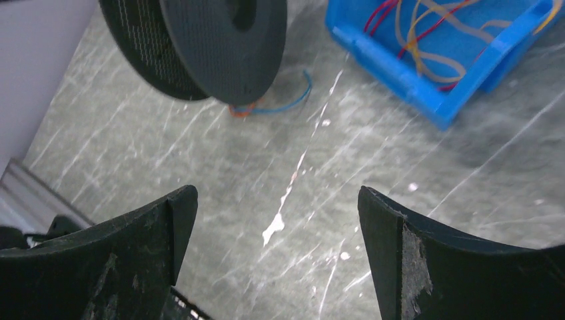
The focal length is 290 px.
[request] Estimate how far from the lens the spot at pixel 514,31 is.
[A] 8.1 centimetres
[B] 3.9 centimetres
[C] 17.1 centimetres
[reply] [C] 17.1 centimetres
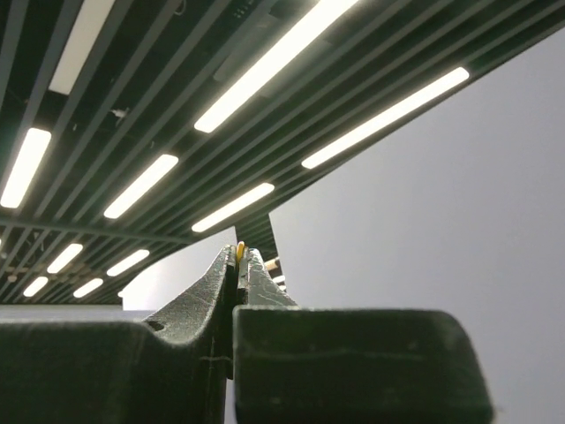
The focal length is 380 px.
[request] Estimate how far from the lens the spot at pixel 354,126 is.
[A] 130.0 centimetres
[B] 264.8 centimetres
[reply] [B] 264.8 centimetres
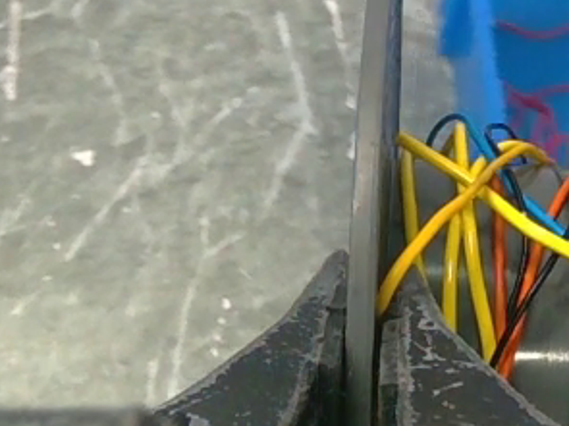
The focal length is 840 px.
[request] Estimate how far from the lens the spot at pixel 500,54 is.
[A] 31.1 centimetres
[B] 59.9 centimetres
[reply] [B] 59.9 centimetres
